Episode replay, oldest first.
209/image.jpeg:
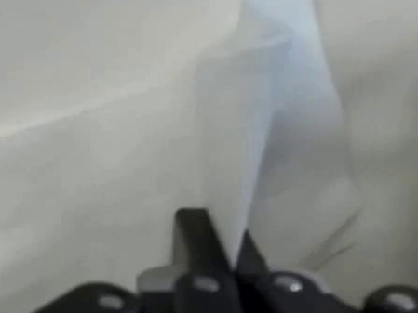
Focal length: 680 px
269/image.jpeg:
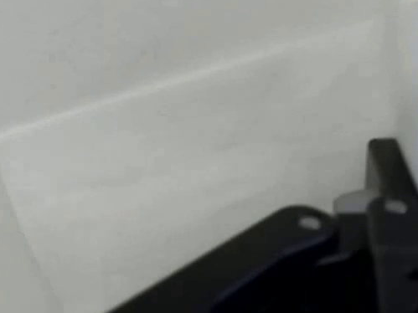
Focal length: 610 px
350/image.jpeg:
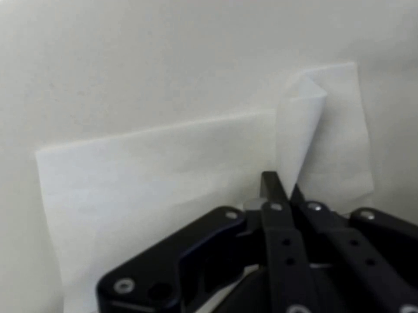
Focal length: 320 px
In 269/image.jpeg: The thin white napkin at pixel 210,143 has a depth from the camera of 19 cm.
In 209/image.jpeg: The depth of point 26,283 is 17 cm.
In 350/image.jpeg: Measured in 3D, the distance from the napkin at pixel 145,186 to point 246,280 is 9 cm.
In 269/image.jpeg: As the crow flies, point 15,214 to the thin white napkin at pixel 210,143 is 7 cm.
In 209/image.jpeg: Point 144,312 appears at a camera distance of 12 cm.
